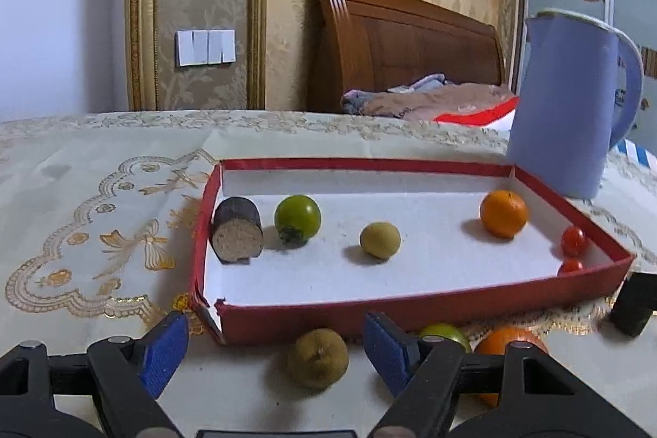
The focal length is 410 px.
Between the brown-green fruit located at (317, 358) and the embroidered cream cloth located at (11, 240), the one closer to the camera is the brown-green fruit.
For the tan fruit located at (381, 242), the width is 2.9 cm.
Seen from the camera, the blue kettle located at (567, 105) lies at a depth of 38.3 cm.
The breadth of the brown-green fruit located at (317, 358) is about 3.0 cm.
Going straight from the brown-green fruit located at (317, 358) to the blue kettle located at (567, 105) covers 44.5 cm.
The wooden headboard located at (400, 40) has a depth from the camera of 142.7 cm.
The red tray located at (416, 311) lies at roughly 19.9 cm from the camera.
